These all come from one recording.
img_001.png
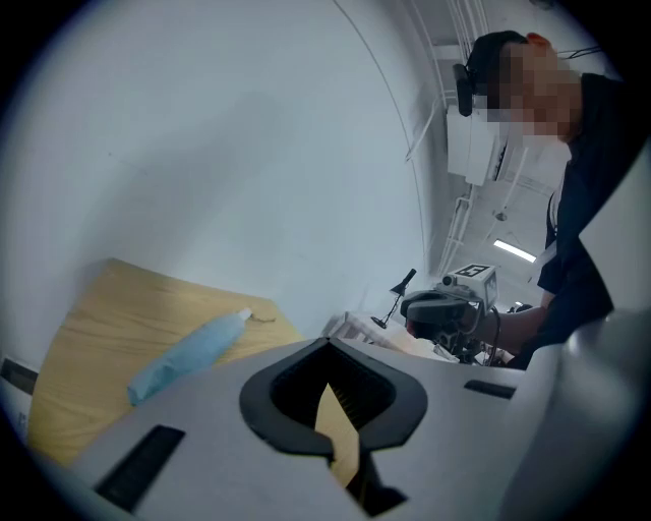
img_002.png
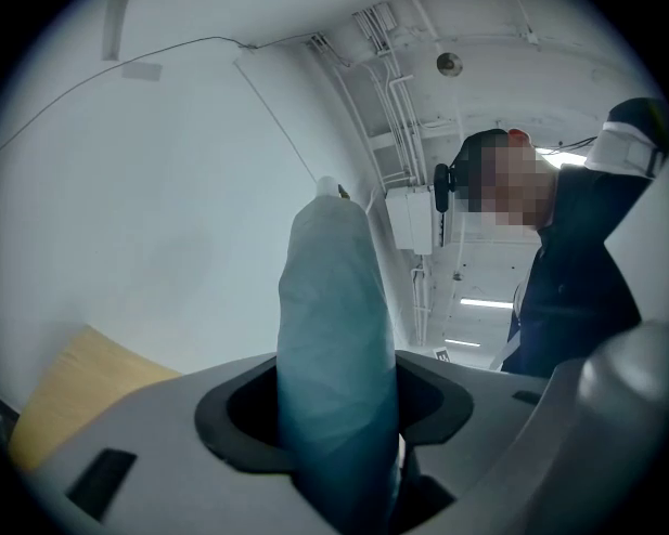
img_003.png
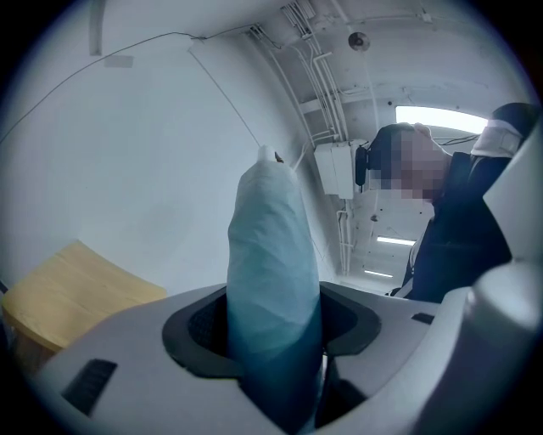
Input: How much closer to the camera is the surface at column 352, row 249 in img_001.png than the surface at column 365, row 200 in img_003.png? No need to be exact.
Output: 211 cm
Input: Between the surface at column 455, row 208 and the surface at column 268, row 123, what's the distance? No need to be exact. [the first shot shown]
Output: around 297 cm
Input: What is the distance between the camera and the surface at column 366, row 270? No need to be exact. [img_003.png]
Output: around 550 cm
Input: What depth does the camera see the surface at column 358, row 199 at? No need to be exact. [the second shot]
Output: around 170 cm
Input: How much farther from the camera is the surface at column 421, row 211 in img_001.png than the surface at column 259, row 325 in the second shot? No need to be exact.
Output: 96 cm
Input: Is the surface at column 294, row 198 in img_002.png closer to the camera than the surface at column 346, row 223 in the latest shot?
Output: yes
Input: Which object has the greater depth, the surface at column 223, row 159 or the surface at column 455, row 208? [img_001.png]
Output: the surface at column 455, row 208
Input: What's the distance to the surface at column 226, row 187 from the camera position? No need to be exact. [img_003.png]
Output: around 96 cm
